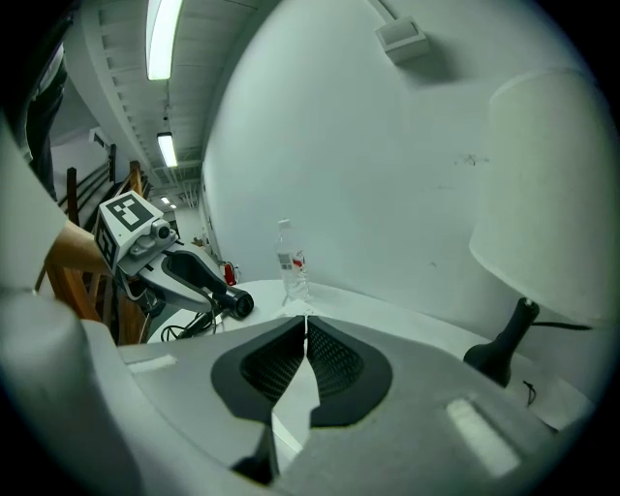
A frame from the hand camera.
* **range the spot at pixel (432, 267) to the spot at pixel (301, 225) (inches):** 15.3
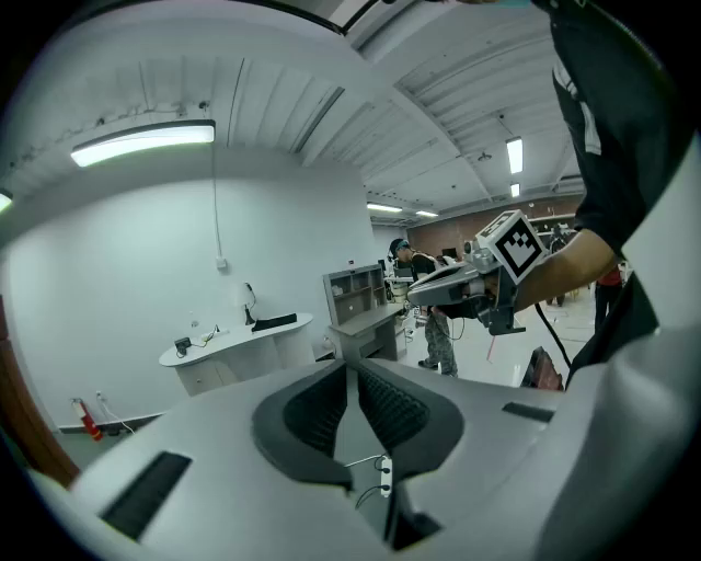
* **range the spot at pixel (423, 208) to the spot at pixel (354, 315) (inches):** 158.0
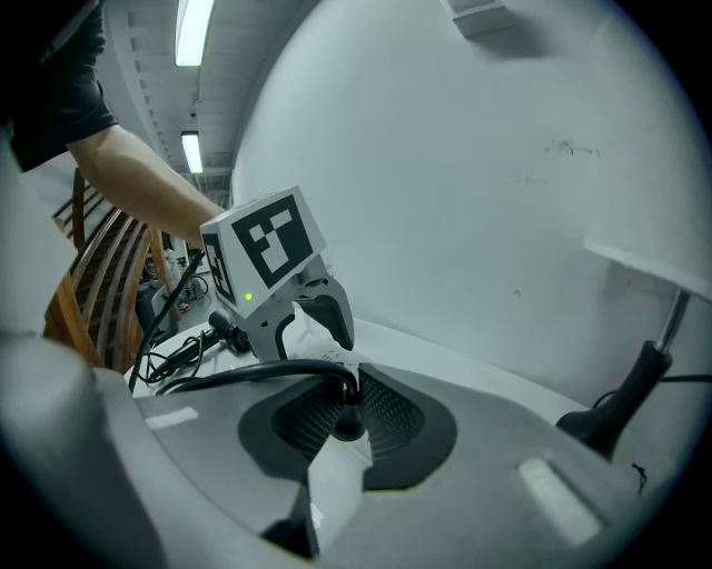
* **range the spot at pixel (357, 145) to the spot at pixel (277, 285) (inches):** 13.9
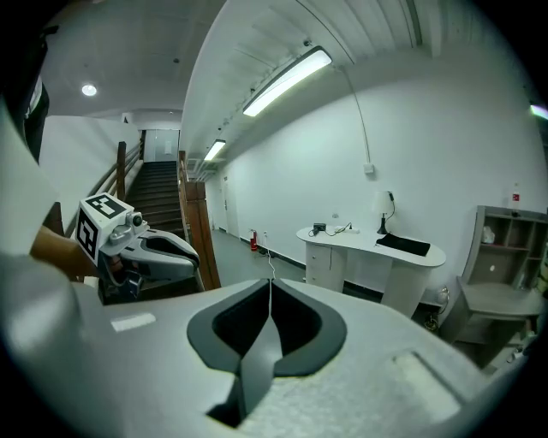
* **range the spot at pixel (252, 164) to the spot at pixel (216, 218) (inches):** 131.7
